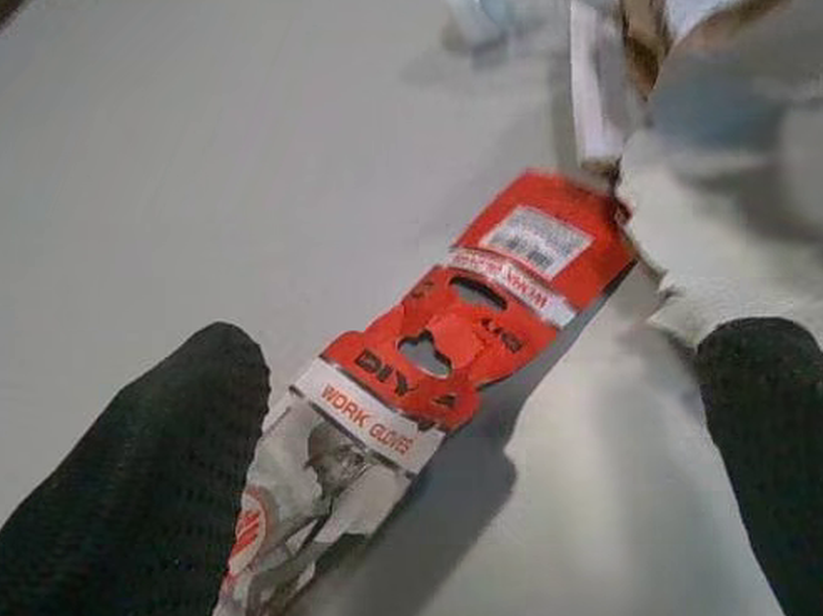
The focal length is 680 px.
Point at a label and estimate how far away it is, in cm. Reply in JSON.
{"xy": [383, 429], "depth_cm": 16.7}
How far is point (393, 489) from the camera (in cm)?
16.0
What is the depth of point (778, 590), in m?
0.08
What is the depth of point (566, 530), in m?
0.14
